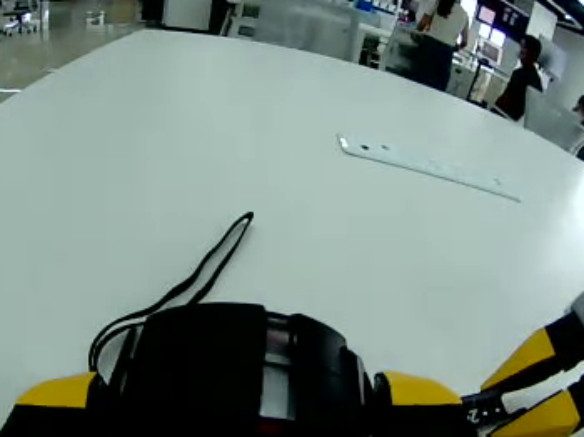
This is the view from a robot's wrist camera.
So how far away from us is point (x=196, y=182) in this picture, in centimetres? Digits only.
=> 27.9
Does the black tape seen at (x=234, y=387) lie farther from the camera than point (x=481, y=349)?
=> no
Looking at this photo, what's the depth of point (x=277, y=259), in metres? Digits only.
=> 0.233
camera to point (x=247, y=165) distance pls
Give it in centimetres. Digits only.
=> 31.8
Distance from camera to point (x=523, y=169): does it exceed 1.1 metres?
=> no
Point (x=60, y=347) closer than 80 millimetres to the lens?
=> no
